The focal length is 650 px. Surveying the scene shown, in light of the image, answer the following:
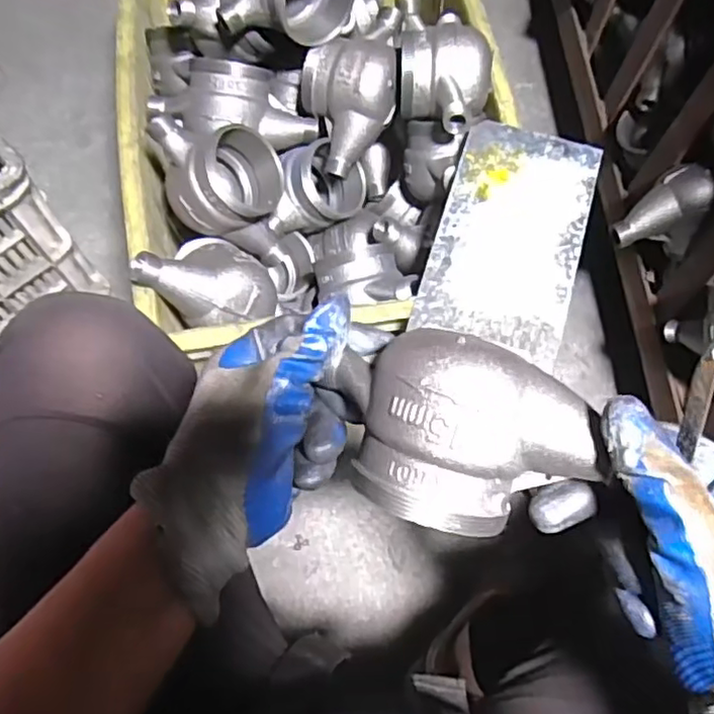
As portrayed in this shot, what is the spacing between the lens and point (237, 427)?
0.283 m

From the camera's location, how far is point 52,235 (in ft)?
2.393

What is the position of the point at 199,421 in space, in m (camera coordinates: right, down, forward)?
(-0.069, 0.028, 0.287)

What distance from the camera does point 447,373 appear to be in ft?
0.904

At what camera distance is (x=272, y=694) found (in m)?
0.367

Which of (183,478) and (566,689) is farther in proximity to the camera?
(566,689)

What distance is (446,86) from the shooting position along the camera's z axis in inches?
22.52

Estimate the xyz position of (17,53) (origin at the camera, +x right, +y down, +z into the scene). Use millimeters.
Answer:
(-537, -481, 1033)

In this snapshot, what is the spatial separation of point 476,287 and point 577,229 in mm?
107

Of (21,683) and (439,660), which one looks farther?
(439,660)

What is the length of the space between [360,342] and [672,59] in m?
0.572

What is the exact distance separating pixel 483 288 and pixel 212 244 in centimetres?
24.0

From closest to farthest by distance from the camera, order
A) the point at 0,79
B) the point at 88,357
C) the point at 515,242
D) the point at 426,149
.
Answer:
the point at 88,357 < the point at 515,242 < the point at 426,149 < the point at 0,79

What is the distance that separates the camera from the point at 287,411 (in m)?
0.293

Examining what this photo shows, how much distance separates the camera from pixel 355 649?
715 millimetres

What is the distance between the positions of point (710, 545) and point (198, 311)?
1.326 ft

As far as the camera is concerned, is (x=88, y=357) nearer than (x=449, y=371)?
No

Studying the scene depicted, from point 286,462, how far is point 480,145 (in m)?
0.401

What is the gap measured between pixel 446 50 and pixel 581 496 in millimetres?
426

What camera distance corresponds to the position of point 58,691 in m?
0.240

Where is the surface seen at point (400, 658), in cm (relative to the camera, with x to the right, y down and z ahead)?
(4.8, 33.0, 71.3)

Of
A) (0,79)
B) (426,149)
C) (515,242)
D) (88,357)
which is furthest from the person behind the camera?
(0,79)

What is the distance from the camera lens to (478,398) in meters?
0.278
